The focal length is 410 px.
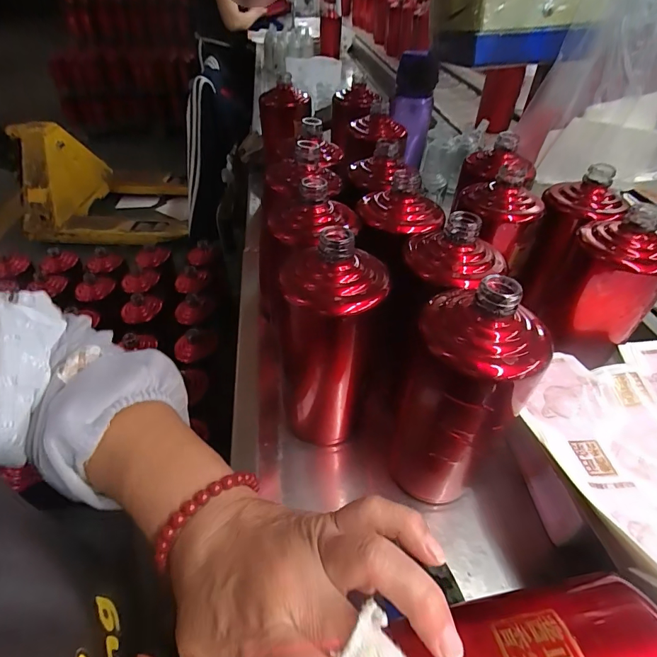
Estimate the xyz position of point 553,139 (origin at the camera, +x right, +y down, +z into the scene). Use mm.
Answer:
(263, -220, 476)

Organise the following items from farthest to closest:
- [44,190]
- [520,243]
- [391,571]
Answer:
[44,190] > [520,243] > [391,571]

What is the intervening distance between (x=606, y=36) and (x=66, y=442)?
586mm

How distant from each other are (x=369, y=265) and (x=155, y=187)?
2.260 m

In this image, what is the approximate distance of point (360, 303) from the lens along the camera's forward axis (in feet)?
0.898

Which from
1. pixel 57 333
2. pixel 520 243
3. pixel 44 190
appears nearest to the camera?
pixel 57 333

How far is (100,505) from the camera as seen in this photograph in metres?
0.271

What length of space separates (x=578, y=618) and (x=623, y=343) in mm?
290

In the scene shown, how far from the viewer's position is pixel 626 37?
401 millimetres

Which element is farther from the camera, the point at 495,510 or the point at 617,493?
the point at 495,510

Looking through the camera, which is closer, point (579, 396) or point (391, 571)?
point (391, 571)

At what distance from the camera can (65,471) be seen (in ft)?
0.826

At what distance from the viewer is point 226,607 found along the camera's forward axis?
0.557 ft

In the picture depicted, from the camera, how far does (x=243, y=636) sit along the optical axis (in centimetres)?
15.6

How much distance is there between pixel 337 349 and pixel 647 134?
43.4 centimetres

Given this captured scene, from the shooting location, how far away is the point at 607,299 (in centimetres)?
38.0

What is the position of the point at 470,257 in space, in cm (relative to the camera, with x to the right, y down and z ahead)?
(10.9, -5.4, 31.3)

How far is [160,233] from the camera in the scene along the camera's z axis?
72.25 inches

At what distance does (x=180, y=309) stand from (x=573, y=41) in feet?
2.431

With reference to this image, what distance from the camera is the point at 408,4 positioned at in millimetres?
1602

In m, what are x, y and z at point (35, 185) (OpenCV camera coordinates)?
(-1.329, -0.648, 1.855)

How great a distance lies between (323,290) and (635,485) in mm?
276

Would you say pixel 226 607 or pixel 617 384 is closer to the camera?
pixel 226 607
